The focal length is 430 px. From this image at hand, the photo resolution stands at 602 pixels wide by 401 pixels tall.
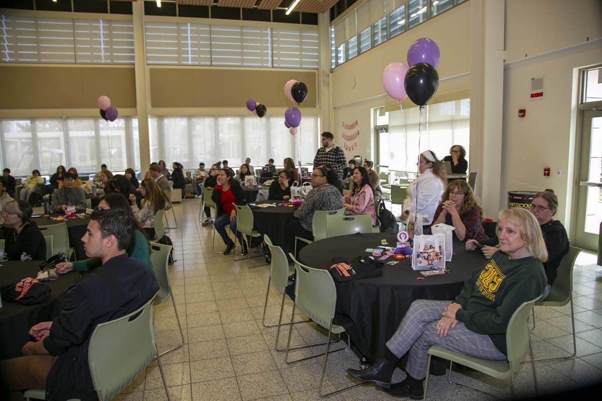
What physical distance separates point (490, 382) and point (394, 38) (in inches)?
381

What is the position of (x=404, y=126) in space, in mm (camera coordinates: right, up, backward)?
(2577, 1863, -10820)

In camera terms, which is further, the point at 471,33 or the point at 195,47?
the point at 195,47

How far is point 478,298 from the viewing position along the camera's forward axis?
8.11ft

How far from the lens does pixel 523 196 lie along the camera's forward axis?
20.6 ft

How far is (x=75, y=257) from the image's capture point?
504cm

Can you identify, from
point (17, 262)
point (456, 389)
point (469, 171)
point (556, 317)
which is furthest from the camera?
point (469, 171)

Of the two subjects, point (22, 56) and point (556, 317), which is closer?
point (556, 317)

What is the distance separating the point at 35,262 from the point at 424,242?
2864 mm

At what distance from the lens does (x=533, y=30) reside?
22.0ft

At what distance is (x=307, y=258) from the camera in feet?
10.9

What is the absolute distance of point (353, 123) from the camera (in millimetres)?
13875

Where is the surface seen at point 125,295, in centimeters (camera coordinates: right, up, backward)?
(-89, -49, -220)

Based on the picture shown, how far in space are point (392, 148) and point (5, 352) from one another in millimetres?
10726

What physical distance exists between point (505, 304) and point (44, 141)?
50.5 feet

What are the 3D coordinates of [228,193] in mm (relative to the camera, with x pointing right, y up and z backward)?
(-1081, 101, -6453)

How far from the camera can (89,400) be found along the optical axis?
211 centimetres

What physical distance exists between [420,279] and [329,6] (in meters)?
11.9

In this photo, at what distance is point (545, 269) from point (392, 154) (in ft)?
29.8

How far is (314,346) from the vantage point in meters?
3.47

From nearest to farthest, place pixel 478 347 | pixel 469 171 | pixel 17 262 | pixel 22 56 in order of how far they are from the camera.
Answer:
pixel 478 347 → pixel 17 262 → pixel 469 171 → pixel 22 56

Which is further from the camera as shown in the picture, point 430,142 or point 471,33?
point 430,142

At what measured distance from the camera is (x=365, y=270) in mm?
2861
